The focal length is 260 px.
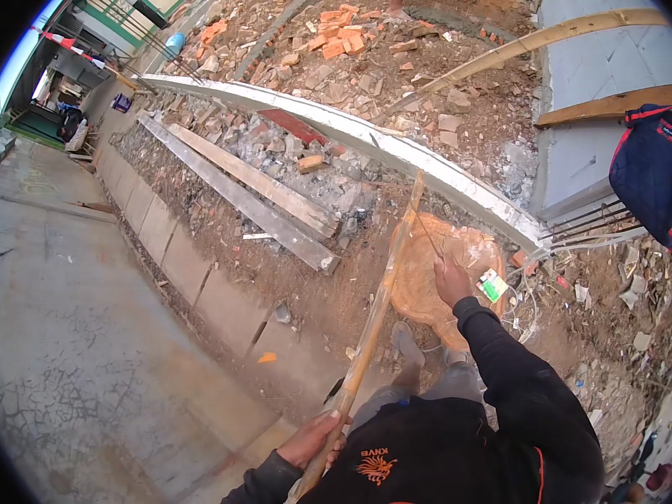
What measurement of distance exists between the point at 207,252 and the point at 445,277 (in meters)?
1.733

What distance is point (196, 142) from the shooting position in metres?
1.823

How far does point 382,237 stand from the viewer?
1.321 m

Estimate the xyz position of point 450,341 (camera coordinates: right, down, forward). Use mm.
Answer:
(348, 272, 697)

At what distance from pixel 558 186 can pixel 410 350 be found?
1046 mm

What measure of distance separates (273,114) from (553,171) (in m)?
1.480

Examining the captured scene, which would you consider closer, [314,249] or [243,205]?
[314,249]

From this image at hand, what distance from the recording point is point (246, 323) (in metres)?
1.645

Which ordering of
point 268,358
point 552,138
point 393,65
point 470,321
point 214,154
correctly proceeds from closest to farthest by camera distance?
point 470,321, point 552,138, point 393,65, point 268,358, point 214,154

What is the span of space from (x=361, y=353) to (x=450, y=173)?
885 mm

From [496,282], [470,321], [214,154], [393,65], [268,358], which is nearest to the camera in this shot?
[470,321]

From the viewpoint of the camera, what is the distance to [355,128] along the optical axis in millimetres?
1174

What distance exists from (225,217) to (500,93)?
1.993 m

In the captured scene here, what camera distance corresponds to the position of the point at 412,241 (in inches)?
28.58

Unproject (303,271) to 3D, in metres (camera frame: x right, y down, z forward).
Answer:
(-0.182, 0.111, 1.456)

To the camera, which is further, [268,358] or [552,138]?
[268,358]

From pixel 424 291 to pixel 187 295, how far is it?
1.817 meters

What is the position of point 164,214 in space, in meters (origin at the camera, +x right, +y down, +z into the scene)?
(-1.602, -0.358, 1.996)

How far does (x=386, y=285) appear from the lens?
0.541 metres

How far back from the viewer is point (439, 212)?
48.23 inches

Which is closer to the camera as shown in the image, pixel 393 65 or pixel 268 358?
pixel 393 65

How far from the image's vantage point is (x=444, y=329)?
699 mm

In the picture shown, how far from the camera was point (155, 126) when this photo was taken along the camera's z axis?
7.251 feet
